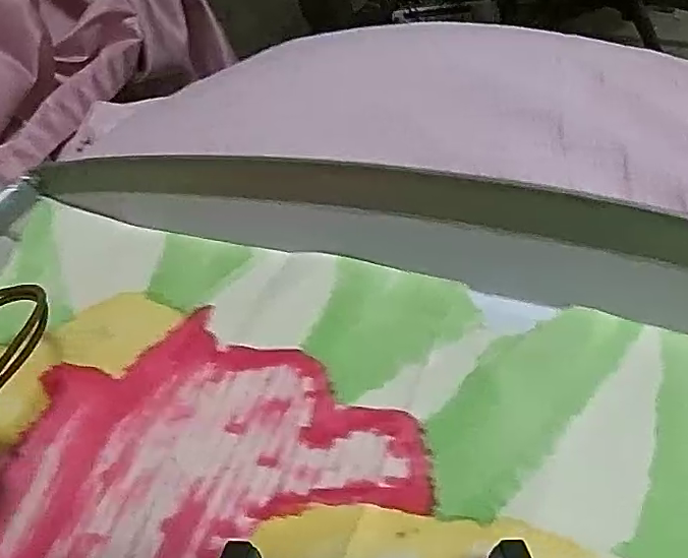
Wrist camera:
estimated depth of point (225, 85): 0.385 m
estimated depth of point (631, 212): 0.149 m
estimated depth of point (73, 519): 0.151 m
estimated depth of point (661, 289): 0.149 m
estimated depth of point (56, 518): 0.153 m
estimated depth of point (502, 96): 0.264 m
